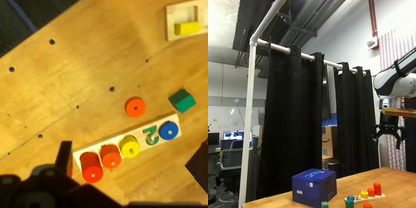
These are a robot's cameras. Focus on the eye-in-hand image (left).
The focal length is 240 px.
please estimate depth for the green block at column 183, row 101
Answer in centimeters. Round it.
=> I'd estimate 42 cm.
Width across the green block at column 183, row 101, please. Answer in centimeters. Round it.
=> 4 cm, roughly.
